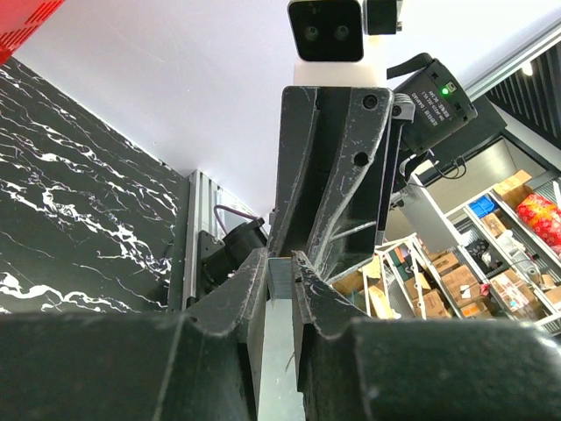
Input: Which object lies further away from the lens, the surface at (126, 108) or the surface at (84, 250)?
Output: The surface at (126, 108).
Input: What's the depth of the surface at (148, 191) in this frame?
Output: About 64.8 cm.
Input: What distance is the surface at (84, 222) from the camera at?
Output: About 48.5 cm.
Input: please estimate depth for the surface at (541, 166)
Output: About 365.4 cm.
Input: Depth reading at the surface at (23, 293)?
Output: About 36.5 cm.
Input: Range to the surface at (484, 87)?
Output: About 80.4 cm.
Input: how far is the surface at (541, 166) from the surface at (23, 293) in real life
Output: About 454.9 cm.
